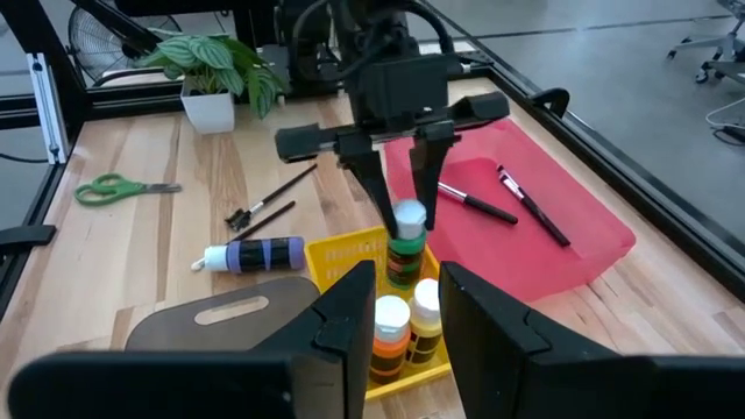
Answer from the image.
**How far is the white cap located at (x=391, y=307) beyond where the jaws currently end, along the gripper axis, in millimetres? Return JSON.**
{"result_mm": 129}

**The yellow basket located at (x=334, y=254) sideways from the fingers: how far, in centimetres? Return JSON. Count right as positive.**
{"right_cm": -4.9}

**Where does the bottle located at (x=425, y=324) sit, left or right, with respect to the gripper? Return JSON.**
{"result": "right"}

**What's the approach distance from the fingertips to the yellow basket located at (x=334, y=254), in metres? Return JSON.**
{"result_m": 0.241}

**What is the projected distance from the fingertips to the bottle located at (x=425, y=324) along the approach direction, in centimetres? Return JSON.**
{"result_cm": 13.7}

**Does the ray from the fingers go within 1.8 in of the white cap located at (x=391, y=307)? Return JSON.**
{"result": false}

